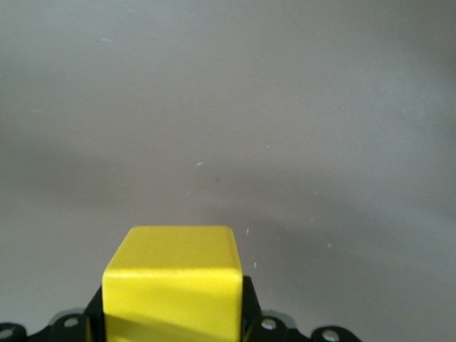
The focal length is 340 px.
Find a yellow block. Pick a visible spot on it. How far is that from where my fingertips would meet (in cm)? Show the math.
Where the fingertips would meet: at (181, 294), depth ≈ 16.4 cm
Yellow block: at (172, 278), depth ≈ 12.4 cm
Ahead = object depth − fingertip depth = 12.4 − 16.4 = -4.0 cm
Right of the fingertips ≈ 0.0 cm
Down from the fingertips ≈ -2.0 cm
Total distance = √(ahead² + right² + down²) = √((-4.0)² + 0.0² + (-2.0)²) = 4.5 cm
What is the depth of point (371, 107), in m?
0.304
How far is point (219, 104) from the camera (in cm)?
31.0
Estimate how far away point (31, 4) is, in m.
0.297
